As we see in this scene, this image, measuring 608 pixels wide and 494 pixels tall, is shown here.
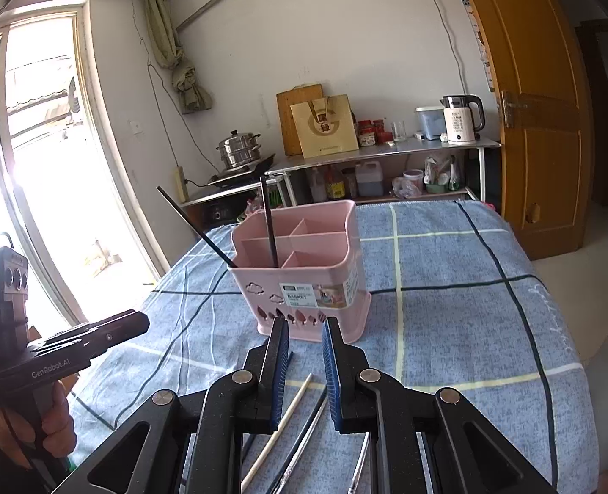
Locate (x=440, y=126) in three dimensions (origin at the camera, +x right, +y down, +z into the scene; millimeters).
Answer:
(733, -662, 1162)

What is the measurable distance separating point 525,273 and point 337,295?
28.9cm

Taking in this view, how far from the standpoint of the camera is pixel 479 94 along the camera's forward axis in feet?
3.730

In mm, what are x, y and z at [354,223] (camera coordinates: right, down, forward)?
(56, -26, 287)

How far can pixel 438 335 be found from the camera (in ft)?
0.837

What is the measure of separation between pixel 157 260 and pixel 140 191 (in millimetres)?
448

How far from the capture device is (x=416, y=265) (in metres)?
0.376

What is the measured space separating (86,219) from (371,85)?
413.9 centimetres

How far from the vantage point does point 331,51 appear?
4.213ft

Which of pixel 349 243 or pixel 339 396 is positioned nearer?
pixel 339 396

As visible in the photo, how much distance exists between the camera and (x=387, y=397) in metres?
0.064

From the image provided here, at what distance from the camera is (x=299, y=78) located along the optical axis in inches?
56.17

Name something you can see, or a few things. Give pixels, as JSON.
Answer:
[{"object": "pale chopstick", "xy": [283, 422]}]

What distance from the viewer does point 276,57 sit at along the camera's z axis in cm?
137.6

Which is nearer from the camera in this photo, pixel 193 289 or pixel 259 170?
pixel 193 289

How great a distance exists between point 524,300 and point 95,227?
4473 millimetres

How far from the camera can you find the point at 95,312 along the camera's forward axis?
81.53 inches

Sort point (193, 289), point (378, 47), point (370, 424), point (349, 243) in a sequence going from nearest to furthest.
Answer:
point (370, 424), point (349, 243), point (193, 289), point (378, 47)
